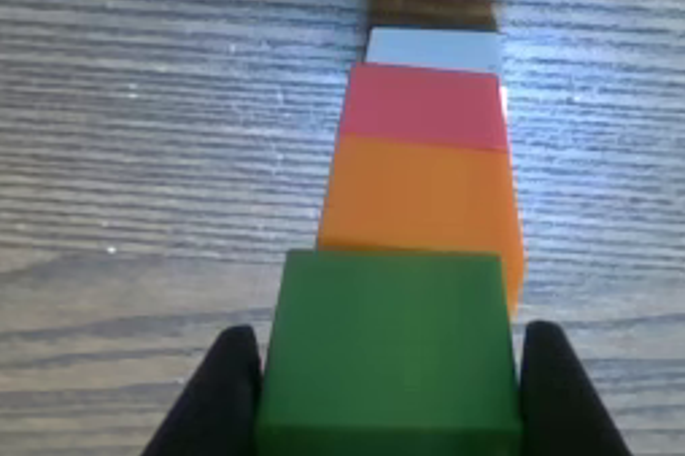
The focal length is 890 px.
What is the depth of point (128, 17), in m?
0.181
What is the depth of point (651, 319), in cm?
20.4
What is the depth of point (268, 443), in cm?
8.4
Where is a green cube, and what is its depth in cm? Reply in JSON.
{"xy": [386, 411], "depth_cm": 8.5}
